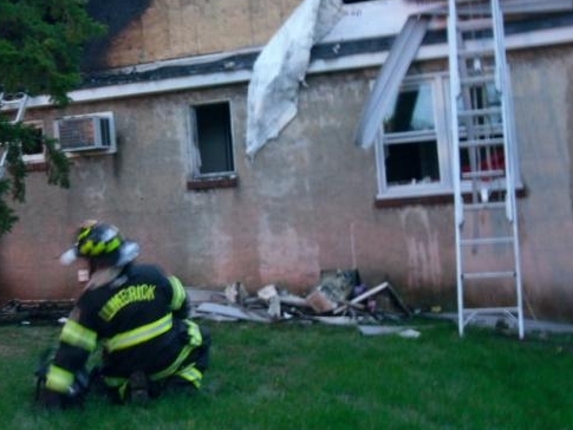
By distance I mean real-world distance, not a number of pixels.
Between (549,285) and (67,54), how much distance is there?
568 cm

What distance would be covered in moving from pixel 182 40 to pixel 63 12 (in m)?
3.21

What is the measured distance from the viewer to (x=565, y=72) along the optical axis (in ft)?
34.3

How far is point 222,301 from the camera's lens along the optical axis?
36.7ft

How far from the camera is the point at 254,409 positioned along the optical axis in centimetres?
630

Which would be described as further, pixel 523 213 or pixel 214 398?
pixel 523 213

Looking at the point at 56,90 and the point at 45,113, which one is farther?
the point at 45,113

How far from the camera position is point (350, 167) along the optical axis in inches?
439

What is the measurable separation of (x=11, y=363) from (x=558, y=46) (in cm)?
660

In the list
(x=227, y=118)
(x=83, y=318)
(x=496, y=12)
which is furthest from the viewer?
(x=227, y=118)

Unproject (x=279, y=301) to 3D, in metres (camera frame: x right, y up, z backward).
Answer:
(-0.08, -0.98, -10.78)

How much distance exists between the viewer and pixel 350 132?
1112 cm

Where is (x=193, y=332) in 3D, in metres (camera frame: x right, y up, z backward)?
(-0.66, -0.83, -6.69)

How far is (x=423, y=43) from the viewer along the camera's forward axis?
11.0m

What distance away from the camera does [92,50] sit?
41.5ft

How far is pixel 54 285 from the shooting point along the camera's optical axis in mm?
12344

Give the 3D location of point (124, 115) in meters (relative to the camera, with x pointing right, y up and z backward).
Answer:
(-2.07, 1.27, -11.99)

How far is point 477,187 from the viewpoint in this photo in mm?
10407

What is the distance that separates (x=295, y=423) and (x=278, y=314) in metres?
4.58

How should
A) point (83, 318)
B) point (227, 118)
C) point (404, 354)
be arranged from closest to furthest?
point (83, 318)
point (404, 354)
point (227, 118)

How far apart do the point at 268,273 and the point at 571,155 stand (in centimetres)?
370

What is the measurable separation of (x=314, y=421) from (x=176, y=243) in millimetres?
6062

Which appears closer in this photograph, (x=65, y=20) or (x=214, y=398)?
(x=214, y=398)
